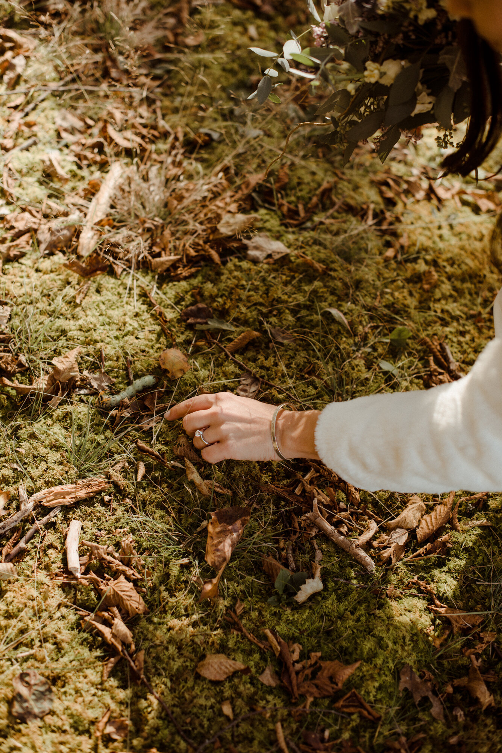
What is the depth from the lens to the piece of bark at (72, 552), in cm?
105.2
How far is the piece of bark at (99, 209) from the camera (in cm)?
122.8
